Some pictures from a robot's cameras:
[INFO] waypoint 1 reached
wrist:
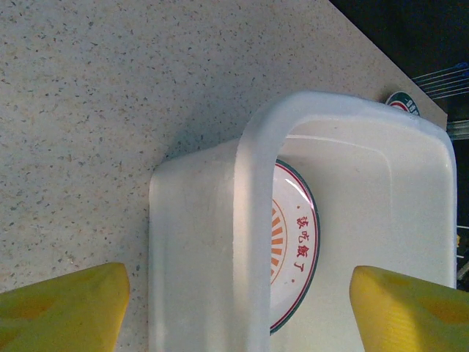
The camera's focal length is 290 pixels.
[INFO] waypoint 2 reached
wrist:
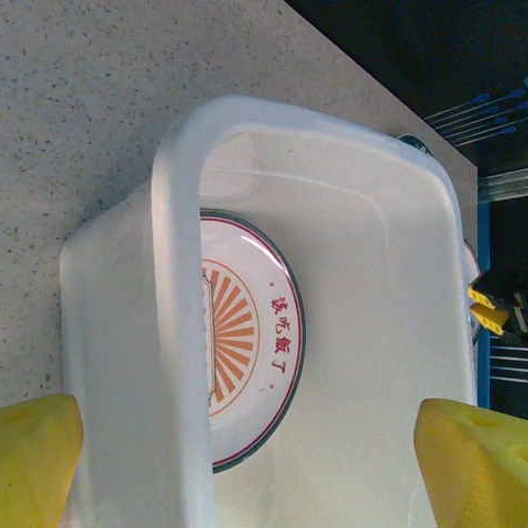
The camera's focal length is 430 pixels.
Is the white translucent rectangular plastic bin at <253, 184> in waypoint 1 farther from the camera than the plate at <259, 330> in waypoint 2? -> No
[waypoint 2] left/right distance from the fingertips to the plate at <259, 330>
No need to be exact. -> Right 1 centimeter
